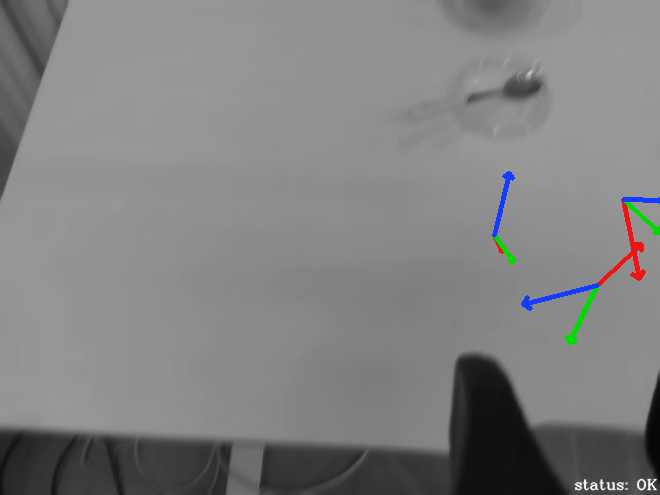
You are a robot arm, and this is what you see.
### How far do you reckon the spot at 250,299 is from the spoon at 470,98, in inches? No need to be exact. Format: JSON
{"estimate_in": 11}

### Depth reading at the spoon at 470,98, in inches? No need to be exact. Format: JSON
{"estimate_in": 22}

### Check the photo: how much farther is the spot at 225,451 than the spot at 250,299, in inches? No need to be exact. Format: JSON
{"estimate_in": 27}

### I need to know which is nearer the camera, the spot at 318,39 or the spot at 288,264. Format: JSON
{"estimate": "spot at 288,264"}

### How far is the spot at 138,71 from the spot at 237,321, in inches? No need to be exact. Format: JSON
{"estimate_in": 11}

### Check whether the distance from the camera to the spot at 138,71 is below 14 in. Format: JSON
{"estimate": false}

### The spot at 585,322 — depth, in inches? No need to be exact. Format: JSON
{"estimate_in": 19}

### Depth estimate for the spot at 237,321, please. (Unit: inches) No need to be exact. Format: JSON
{"estimate_in": 19}

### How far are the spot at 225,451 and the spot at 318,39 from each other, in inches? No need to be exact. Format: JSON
{"estimate_in": 33}

